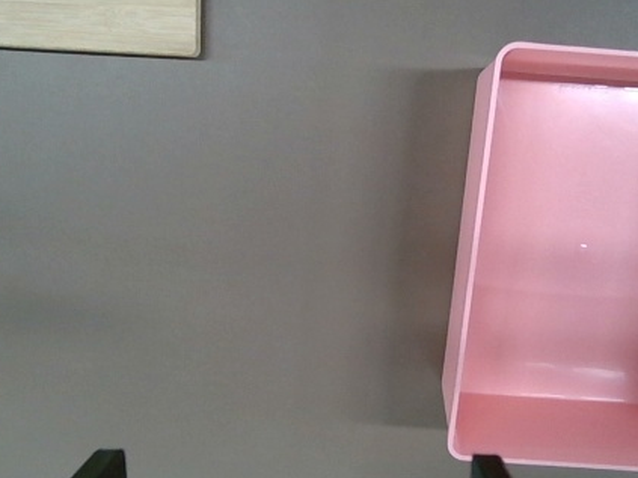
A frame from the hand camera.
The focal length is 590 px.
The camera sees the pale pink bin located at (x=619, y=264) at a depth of 52.2 centimeters.
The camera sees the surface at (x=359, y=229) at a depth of 53.1 centimeters.
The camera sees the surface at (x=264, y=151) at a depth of 52.1 centimeters.
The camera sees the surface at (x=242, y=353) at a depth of 56.2 centimeters.
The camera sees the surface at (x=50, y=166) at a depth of 53.4 centimeters.
